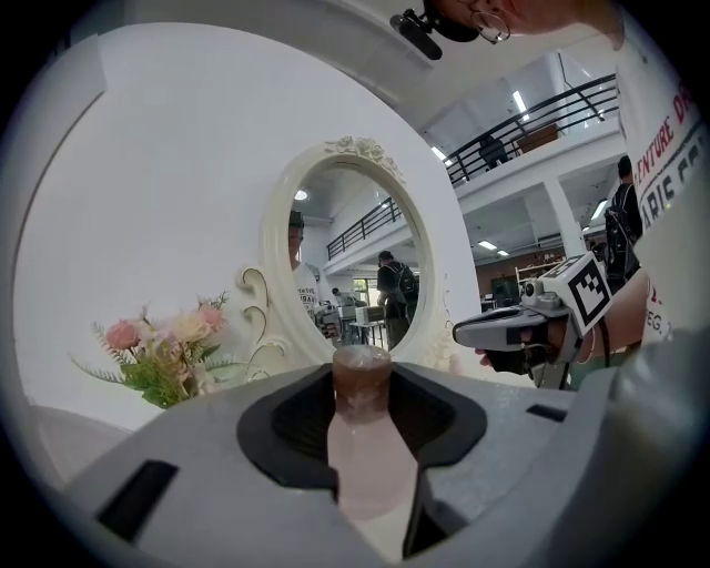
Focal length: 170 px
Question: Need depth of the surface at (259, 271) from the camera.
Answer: 25.9 cm.

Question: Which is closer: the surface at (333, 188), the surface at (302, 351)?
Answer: The surface at (302, 351).

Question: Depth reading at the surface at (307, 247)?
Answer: 35.5 cm.

